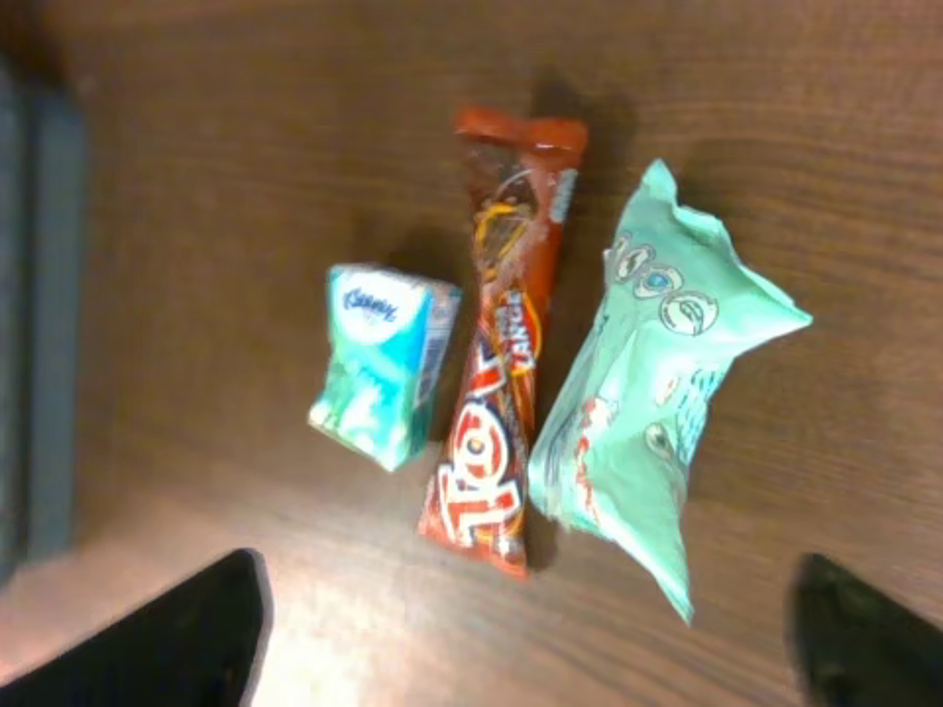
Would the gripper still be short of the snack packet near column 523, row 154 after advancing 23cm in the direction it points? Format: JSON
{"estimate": false}
